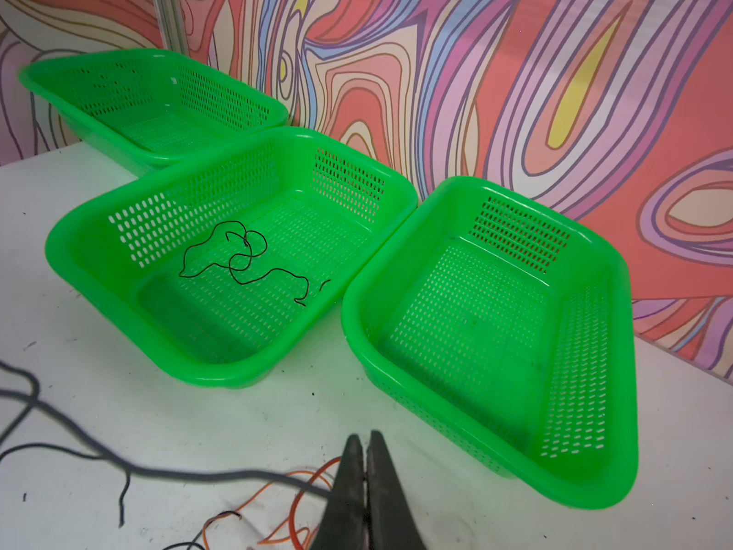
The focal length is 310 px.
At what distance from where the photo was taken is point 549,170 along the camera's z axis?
1.487 ft

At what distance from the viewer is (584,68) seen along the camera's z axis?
14.96 inches

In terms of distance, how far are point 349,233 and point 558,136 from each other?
1.060 feet

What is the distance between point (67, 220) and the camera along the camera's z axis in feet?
0.962

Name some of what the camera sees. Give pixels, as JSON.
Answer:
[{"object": "black cable", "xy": [204, 476]}, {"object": "thin black strand", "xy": [243, 257]}]

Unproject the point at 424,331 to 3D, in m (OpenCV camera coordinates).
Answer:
(0.075, 0.069, 0.402)

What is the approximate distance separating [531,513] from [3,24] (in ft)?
2.981

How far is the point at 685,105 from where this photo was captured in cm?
35.5

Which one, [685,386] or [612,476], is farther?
[685,386]

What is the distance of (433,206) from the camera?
1.408 feet

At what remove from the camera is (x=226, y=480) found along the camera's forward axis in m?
0.267

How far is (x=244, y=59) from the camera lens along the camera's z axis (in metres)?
0.609

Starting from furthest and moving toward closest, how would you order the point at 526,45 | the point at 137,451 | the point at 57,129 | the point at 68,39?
the point at 57,129 → the point at 68,39 → the point at 526,45 → the point at 137,451

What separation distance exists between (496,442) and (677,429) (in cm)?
32.4

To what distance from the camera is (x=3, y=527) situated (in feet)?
0.732

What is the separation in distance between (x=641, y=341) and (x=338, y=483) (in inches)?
22.65

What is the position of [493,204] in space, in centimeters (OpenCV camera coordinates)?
(20.2, -10.6, 49.4)

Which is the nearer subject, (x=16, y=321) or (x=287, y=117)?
(x=16, y=321)
